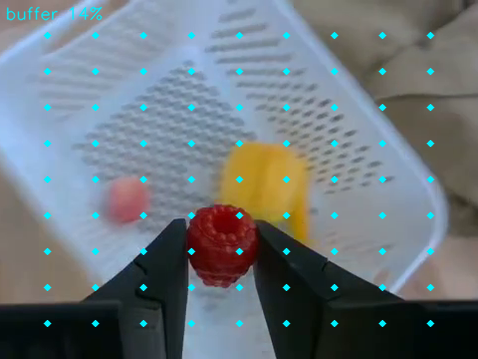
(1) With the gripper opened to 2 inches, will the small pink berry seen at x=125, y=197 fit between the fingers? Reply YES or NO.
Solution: YES
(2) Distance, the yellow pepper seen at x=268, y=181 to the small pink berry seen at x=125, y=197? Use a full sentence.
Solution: The direct distance between the yellow pepper seen at x=268, y=181 and the small pink berry seen at x=125, y=197 works out to 3 inches.
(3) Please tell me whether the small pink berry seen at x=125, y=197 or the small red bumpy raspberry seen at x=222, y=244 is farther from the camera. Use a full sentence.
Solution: Of the small pink berry seen at x=125, y=197 and the small red bumpy raspberry seen at x=222, y=244, the one with the larger depth is the small pink berry.
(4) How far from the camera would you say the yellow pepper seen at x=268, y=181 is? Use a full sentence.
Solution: In camera coordinates, the yellow pepper seen at x=268, y=181 has a depth of 8 inches.
